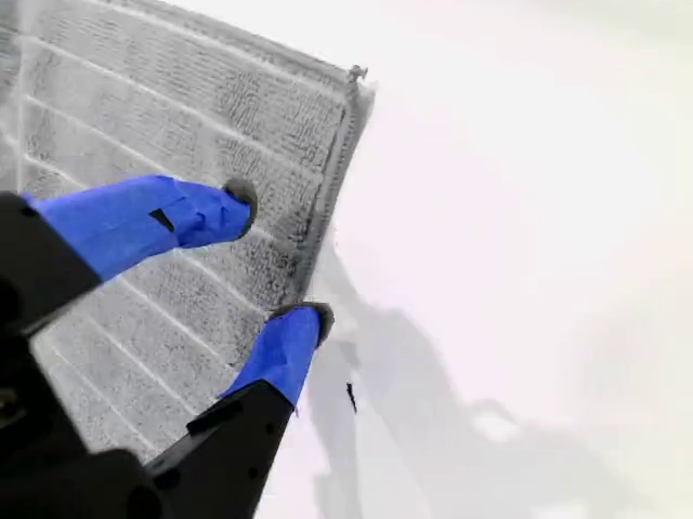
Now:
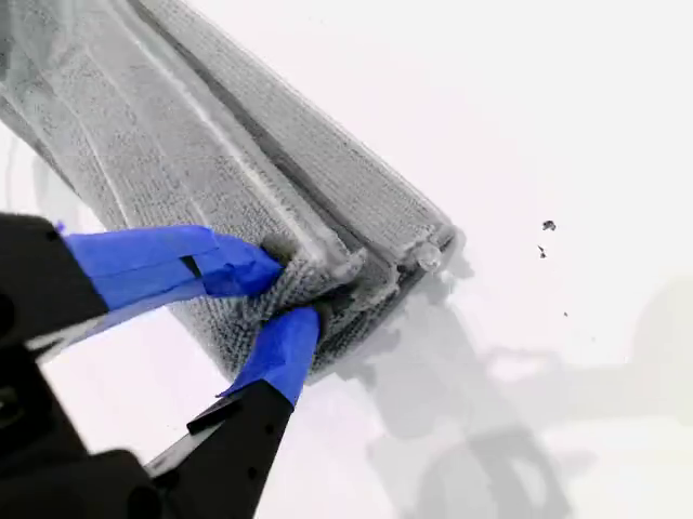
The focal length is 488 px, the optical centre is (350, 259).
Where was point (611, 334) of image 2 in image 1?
out of view
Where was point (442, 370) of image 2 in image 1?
out of view
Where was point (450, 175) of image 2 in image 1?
out of view
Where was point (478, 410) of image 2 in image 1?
out of view
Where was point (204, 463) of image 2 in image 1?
on the gripper
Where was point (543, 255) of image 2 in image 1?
out of view
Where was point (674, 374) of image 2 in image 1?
out of view
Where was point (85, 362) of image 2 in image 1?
out of view
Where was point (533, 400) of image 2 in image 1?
out of view
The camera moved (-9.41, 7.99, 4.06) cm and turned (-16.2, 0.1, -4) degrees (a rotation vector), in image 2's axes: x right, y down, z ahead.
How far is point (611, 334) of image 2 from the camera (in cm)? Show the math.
Match in image 1: out of view, so can't triangulate
Estimated depth: about 14.5 cm
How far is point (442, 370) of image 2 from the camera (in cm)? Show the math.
Match in image 1: out of view, so can't triangulate
Estimated depth: about 17.4 cm
